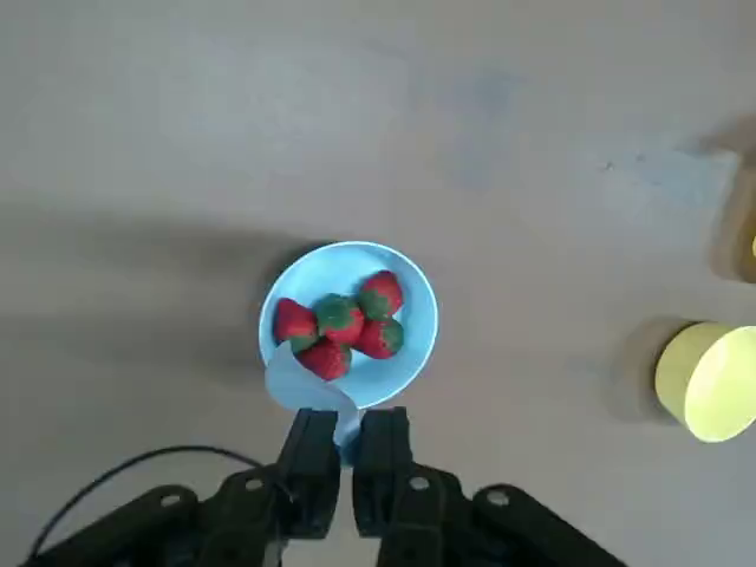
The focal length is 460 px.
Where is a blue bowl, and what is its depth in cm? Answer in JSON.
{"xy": [334, 268], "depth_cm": 32.3}
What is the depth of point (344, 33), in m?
0.296
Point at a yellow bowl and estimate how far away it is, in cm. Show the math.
Position in the image: (712, 412)
Edge pixels: (705, 323), (705, 441)
Size in pixels = 441 - 323 = 118 px
Physical size ~ 11.4 cm
Distance from the camera = focal length * physical size / size in pixels = 460 * 11.4 / 118 = 44.4 cm
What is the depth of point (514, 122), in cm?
34.6
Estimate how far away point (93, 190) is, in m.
0.278
